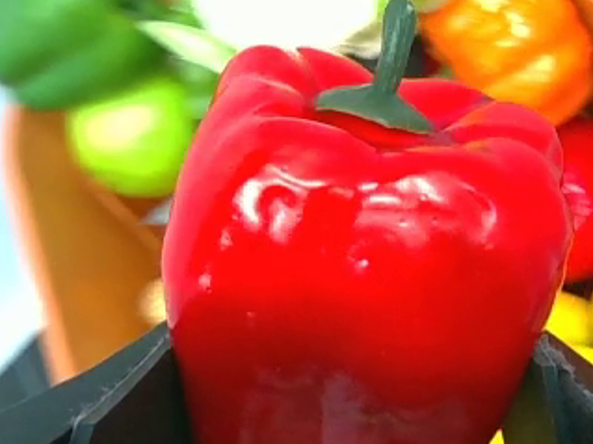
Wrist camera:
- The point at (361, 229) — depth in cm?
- 10.1 cm
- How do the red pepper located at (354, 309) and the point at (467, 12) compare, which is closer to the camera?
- The red pepper located at (354, 309)
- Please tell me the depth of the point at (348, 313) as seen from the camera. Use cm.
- 10.5 cm
